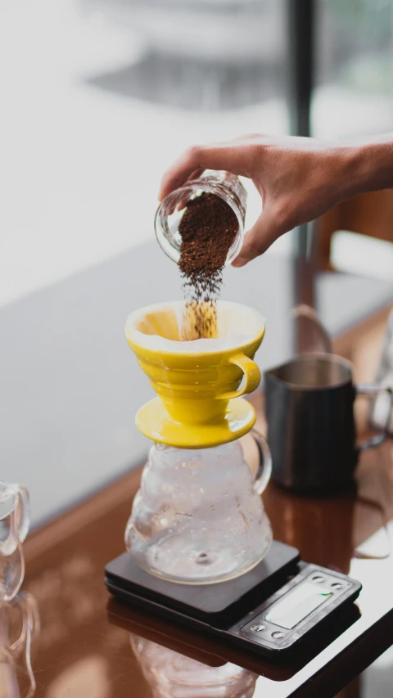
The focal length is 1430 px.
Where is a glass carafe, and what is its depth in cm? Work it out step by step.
Location: (201, 514)
Edge pixels: (143, 568), (266, 447)
Span in the image = √((266 − 143)² + (568 − 447)²) = 173 px
True span ≈ 14.4 cm
Distance from the camera = focal length × true span / span in the image = 1430 × 14.4 / 173 = 119.0 cm
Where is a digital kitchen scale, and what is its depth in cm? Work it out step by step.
Location: (245, 600)
Edge pixels: (107, 587), (348, 605)
Span in the image = √((348 − 107)² + (605 − 587)²) = 242 px
True span ≈ 19.7 cm
Distance from the camera = focal length × true span / span in the image = 1430 × 19.7 / 242 = 116.4 cm
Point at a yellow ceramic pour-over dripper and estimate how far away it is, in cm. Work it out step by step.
Location: (196, 375)
Edge pixels: (181, 301), (202, 447)
Span in the image = √((202 − 181)² + (447 − 301)²) = 148 px
True span ≈ 12.0 cm
Distance from the camera = focal length × true span / span in the image = 1430 × 12.0 / 148 = 115.9 cm
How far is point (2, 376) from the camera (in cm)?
162.4
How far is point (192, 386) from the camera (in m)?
1.150
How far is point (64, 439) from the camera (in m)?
1.477
